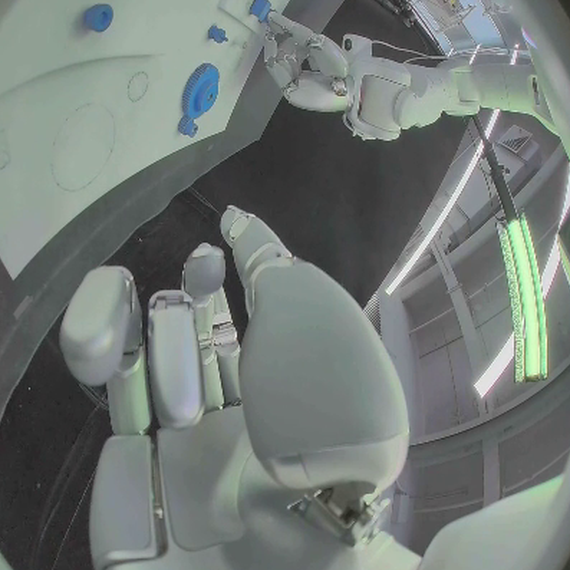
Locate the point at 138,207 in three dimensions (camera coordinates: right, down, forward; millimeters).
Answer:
(-215, -96, 228)

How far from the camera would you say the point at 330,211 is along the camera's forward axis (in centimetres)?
98.3

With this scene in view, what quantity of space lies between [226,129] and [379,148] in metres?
0.763

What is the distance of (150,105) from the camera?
0.131 m

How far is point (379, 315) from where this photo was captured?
1995 millimetres

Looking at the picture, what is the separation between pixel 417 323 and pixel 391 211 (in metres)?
2.131

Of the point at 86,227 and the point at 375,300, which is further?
the point at 375,300

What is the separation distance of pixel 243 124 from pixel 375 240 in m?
0.889

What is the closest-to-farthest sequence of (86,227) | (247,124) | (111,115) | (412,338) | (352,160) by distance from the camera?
(111,115)
(86,227)
(247,124)
(352,160)
(412,338)

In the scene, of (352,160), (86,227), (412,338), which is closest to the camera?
(86,227)

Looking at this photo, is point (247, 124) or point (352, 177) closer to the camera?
point (247, 124)

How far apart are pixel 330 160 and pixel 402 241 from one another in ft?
1.927

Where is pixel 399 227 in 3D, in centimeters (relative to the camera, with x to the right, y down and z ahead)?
(66.1, -25.9, 100.3)

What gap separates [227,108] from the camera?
300mm

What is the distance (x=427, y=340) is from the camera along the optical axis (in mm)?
2242

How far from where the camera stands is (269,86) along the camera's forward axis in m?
0.422

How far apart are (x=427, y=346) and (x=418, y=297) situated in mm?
599

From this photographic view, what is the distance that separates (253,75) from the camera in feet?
0.991

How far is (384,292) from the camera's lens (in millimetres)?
2308

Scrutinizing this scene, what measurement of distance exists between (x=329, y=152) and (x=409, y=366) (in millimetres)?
2181

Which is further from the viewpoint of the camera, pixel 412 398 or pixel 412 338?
pixel 412 338

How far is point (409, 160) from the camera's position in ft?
2.617

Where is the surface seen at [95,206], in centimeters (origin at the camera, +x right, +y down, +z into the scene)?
(-20.6, -7.3, 14.2)
